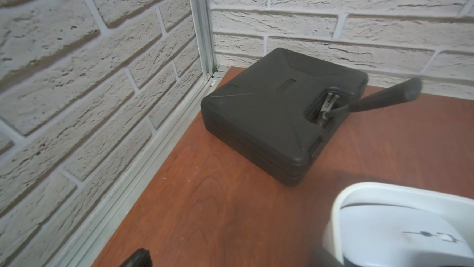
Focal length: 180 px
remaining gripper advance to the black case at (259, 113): 0.190 m
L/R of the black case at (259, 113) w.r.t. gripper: right
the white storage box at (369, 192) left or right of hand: right
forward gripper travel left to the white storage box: 0.085 m
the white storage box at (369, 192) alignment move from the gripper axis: right by 0.143 m, down by 0.031 m
